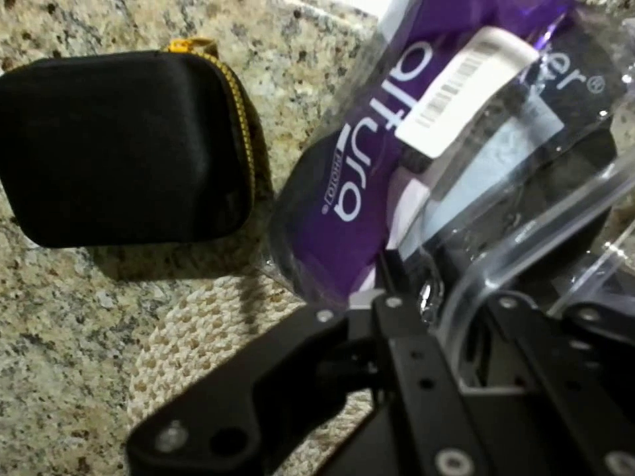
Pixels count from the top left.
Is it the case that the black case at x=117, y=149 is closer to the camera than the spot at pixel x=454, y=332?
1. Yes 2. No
2
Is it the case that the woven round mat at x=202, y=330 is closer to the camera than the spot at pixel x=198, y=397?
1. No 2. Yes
1
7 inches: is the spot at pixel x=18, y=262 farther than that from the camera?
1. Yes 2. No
1
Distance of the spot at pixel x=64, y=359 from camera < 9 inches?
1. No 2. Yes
1
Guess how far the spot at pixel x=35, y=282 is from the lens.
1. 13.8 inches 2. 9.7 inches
1
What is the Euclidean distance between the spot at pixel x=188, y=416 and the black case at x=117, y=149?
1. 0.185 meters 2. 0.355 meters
1
